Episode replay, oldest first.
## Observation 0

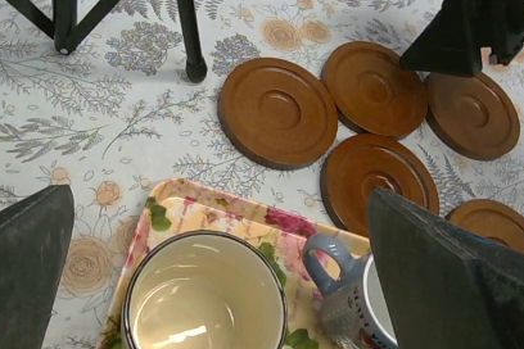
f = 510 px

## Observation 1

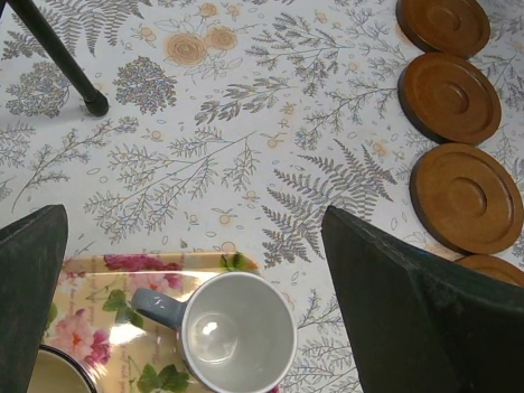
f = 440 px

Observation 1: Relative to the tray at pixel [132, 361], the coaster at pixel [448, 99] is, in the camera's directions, 30.7 cm to the right, 21.0 cm up and 13.9 cm forward.
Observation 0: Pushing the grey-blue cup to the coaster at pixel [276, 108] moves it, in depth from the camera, farther
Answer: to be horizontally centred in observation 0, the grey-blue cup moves left.
